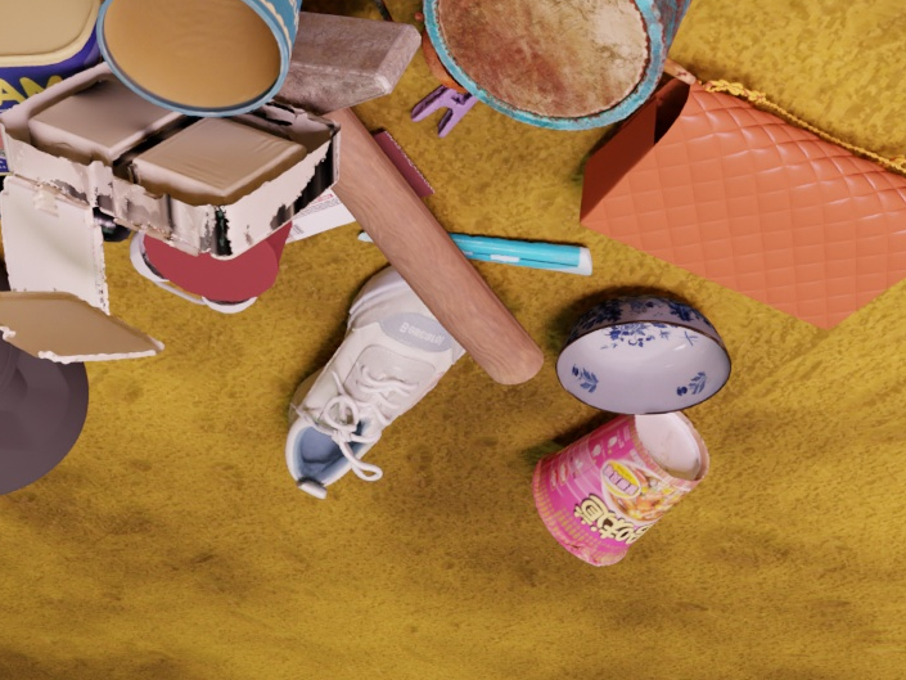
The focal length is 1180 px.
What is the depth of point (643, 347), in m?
0.768
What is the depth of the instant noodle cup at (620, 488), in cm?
89.1
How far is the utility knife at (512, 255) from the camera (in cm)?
75.7
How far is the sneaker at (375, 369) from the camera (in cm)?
83.1
